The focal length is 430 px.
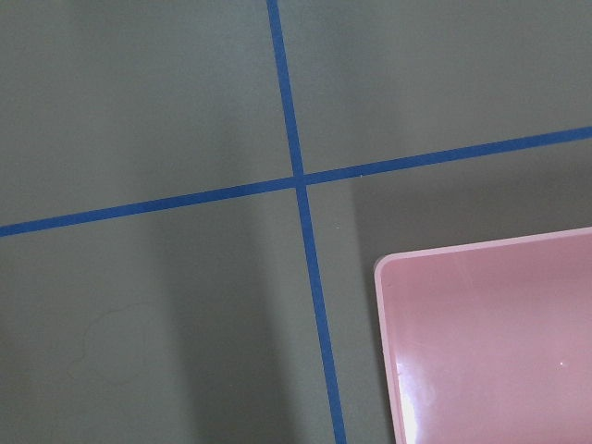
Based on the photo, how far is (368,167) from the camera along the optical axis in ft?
1.30

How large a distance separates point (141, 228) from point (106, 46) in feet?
0.59

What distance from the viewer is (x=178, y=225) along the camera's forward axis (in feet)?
1.33

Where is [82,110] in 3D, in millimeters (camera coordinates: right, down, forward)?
(-207, -106, 413)

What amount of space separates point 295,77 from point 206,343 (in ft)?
0.87

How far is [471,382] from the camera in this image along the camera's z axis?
0.39 meters

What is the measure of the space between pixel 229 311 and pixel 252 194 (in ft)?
0.37

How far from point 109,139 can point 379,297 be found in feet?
0.97

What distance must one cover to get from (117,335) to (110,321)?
15mm

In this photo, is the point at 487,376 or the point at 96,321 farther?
the point at 96,321

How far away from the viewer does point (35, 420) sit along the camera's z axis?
0.41 m

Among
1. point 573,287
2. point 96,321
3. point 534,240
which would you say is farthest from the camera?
point 96,321

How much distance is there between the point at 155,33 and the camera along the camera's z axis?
41.0cm

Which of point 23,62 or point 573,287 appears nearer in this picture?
point 573,287

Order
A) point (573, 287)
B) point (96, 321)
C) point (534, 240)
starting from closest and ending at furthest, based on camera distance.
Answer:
point (534, 240) → point (573, 287) → point (96, 321)

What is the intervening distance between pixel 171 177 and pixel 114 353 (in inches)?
7.00

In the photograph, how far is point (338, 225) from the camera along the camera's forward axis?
0.40 meters

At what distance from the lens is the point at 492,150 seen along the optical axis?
1.278 ft

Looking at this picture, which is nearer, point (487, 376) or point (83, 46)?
point (487, 376)

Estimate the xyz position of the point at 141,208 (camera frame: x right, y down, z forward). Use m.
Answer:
(-0.149, -0.012, 0.408)

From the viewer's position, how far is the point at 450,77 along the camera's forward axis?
1.288ft

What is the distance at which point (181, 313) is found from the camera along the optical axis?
15.96 inches

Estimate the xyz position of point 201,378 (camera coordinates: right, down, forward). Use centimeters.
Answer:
(-9.1, 14.9, 40.4)
